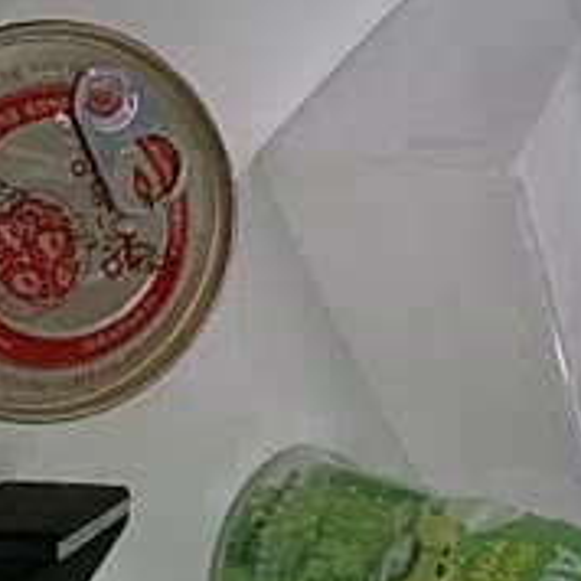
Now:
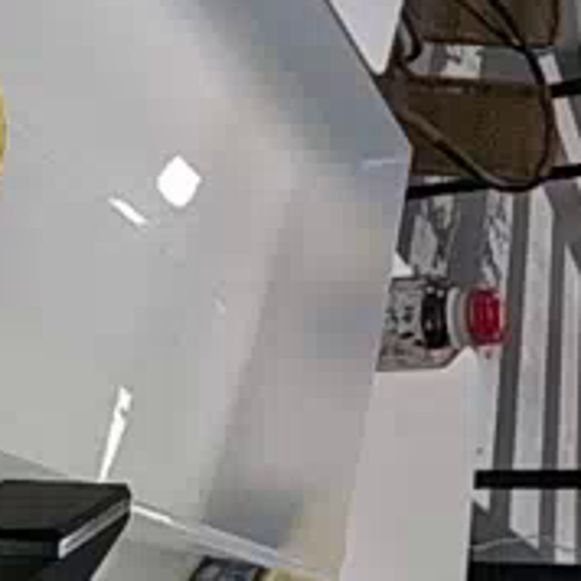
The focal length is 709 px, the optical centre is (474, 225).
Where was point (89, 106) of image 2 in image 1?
[541, 215]
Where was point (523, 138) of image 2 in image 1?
out of view
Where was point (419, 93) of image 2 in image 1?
out of view
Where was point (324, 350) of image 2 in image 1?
out of view
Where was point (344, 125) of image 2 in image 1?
out of view
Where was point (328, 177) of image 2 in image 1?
out of view
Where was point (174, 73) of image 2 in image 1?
[578, 200]
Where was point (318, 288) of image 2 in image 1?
out of view
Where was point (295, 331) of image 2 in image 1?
out of view
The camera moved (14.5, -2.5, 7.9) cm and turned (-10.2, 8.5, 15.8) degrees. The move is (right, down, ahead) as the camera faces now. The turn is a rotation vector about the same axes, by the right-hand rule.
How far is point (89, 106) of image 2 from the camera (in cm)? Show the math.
In image 1: (541, 215)
Lens distortion: small
Without the rotation = (541, 215) rotated by (10.2, -8.5, -15.8) degrees = (414, 85)
Disparity in x = 414 - 89 = 325 px
Pixels from centre = 414 - 474 = -60 px
Depth = (focal length * move right - pixels from centre * move ahead) / disparity = (709 * 14.5 - (-60) * 7.9) / 325 = (10280.5 - (-474)) / 325 = 10754.5 / 325 = 33.1 cm
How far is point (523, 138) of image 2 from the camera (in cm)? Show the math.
In image 1: out of view, so can't triangulate
Estimated depth: about 146.9 cm
